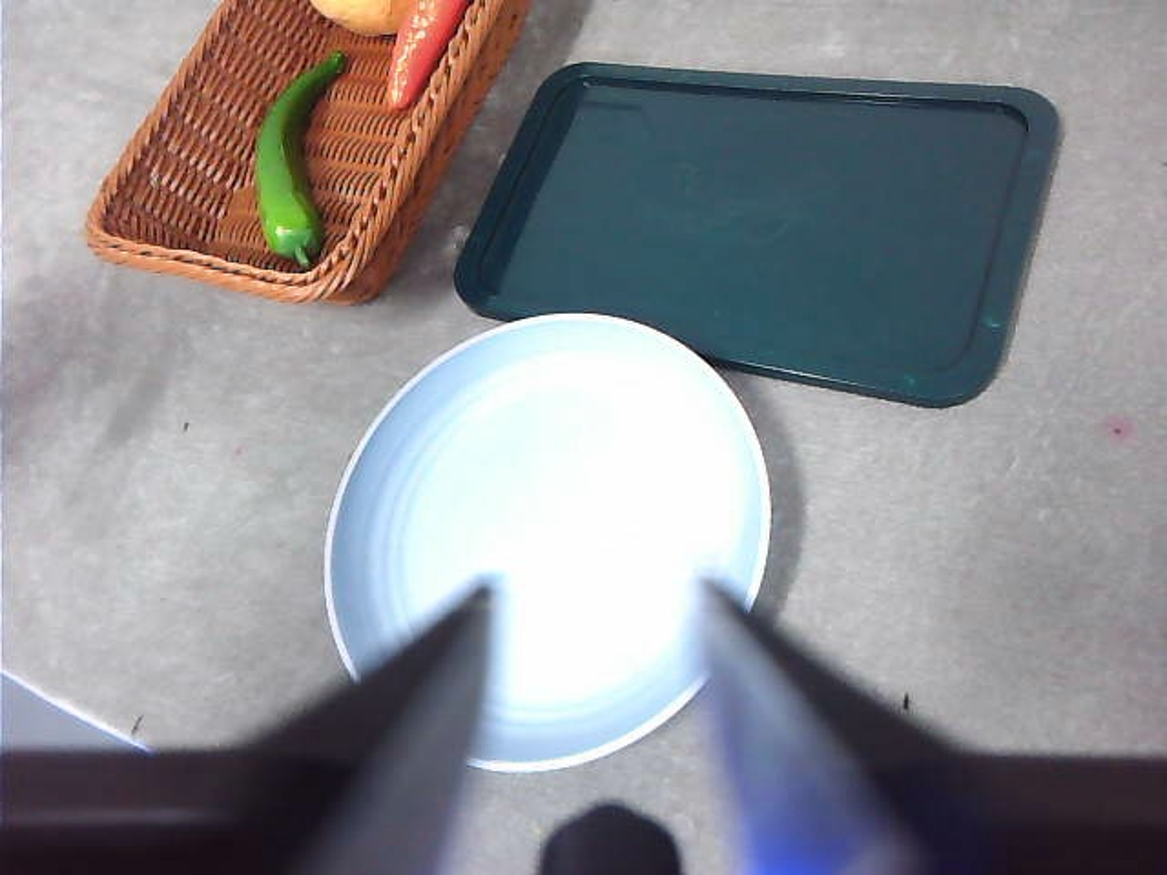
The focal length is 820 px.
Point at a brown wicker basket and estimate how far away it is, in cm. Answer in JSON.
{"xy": [172, 183], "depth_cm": 48.2}
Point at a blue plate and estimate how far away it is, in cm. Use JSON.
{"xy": [547, 527], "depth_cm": 37.2}
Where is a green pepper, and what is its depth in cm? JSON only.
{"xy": [281, 172], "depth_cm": 45.5}
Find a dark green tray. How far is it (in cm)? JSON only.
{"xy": [766, 217], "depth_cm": 39.7}
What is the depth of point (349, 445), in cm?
42.3
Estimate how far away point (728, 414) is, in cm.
35.0
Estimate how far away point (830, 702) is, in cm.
8.9
